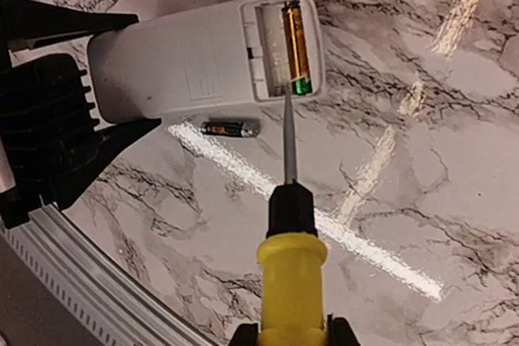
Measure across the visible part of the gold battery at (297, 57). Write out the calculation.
Actual size ≈ 4.4 cm
Endpoints: (290, 2), (302, 93)
Size in pixels = sqrt((302 - 290)^2 + (93 - 2)^2) = 92 px
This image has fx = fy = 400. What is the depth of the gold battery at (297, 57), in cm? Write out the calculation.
Depth = focal length * actual size / size in pixels = 400 * 4.4 / 92 = 19.1 cm
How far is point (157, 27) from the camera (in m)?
0.193
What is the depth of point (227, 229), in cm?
29.7
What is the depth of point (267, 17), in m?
0.187
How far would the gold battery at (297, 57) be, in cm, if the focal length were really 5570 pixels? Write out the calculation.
Depth = focal length * actual size / size in pixels = 5570 * 4.4 / 92 = 266.4 cm
